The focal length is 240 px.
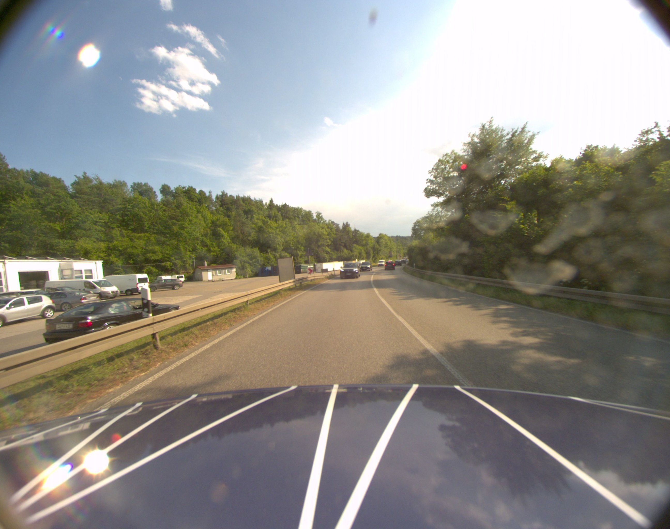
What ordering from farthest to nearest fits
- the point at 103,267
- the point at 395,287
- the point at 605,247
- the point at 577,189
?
1. the point at 103,267
2. the point at 395,287
3. the point at 577,189
4. the point at 605,247

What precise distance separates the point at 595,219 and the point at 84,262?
44.0 meters

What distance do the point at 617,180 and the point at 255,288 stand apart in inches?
1126

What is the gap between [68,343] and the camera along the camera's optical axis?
7151mm

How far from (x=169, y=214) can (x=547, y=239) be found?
281ft

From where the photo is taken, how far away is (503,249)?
11638 mm

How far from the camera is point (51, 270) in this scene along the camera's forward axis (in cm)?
2377

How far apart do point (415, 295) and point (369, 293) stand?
7.96ft

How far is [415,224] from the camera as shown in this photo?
7501cm

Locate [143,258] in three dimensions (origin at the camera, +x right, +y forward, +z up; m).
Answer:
(-43.81, 53.36, 1.99)

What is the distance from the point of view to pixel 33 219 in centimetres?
4221

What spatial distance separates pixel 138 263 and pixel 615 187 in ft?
239

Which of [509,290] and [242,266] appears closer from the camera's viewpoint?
[509,290]

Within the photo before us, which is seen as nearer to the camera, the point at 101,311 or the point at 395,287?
the point at 101,311

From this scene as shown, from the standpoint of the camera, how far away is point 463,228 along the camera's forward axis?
16.1 metres

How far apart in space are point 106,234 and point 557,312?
78852 millimetres

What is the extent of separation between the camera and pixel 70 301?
56.1ft

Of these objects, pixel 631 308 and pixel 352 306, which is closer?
pixel 631 308

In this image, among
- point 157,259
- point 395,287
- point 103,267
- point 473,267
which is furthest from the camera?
point 157,259

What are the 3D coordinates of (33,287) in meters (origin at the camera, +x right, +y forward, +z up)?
(-29.01, 22.52, -1.95)

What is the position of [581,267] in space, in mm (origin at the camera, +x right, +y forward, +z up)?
(9833, 9443, -30)

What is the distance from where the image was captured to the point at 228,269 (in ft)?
200

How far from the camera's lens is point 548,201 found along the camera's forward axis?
46.8 ft
